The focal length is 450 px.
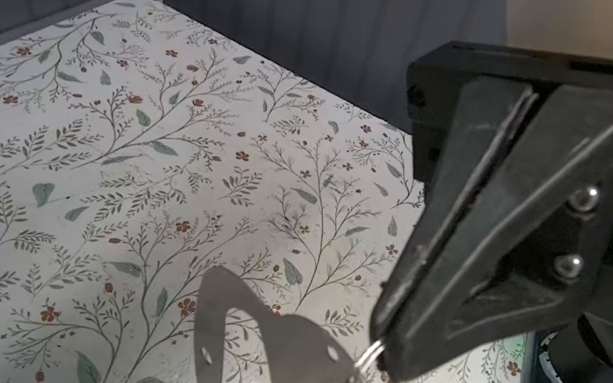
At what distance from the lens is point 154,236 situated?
45.0cm

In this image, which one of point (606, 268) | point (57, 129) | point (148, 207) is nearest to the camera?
point (606, 268)

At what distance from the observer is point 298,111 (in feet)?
2.13

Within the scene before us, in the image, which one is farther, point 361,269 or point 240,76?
point 240,76

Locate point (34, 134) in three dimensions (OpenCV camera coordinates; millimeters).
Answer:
(-287, -53, 510)

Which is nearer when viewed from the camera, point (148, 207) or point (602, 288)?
point (602, 288)

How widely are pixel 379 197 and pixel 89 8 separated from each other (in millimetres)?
514

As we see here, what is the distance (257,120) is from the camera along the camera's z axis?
0.61 m

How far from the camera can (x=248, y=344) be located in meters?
0.39

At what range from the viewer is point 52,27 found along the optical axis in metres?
0.65

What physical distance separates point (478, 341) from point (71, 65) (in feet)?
2.04

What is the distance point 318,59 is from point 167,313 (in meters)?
0.48

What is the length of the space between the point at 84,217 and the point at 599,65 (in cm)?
44.0

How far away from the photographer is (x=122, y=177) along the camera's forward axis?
492 millimetres

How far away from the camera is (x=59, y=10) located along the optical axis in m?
0.72

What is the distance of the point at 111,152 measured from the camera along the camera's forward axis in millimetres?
516

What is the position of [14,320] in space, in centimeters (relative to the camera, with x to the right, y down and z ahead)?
(-23.0, 9.8, 36.4)
